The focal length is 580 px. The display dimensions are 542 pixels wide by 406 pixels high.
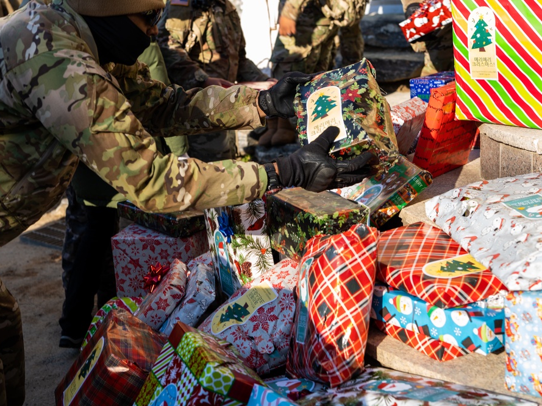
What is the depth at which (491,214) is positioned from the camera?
172 centimetres

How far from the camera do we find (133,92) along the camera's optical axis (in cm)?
236

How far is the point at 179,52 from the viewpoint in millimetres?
4190

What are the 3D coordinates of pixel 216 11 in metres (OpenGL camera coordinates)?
(-0.43, 1.52, -4.60)

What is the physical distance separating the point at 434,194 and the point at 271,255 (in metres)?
0.76

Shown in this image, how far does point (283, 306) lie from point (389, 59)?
5840mm

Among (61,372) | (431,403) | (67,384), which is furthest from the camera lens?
(61,372)

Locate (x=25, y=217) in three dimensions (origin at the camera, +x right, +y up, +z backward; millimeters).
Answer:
(-834, -48, -1954)

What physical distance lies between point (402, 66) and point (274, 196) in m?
5.43

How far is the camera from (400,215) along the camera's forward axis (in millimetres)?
2361

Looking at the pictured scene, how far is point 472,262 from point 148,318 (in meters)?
1.25

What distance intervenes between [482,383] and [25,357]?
2.38 meters

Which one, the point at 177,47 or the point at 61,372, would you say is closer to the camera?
the point at 61,372

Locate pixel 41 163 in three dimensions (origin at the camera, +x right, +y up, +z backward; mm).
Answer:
(-740, 128, -1856)

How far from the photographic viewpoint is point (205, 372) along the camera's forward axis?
1.54m

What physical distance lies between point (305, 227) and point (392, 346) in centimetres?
50

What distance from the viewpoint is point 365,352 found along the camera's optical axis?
6.11 feet

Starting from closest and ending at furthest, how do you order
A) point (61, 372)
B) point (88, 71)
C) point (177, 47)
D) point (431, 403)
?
point (431, 403) < point (88, 71) < point (61, 372) < point (177, 47)

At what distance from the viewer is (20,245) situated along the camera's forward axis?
15.8 ft

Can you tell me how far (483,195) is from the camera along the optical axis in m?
1.85

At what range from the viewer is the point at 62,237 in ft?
16.0

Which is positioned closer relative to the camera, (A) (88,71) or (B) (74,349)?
(A) (88,71)
